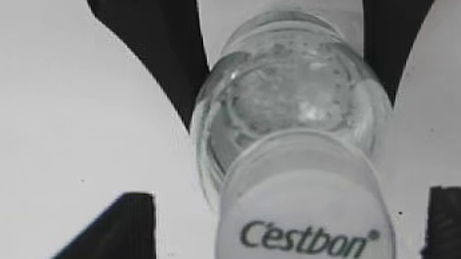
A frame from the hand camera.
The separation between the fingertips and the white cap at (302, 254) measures 0.009 metres.
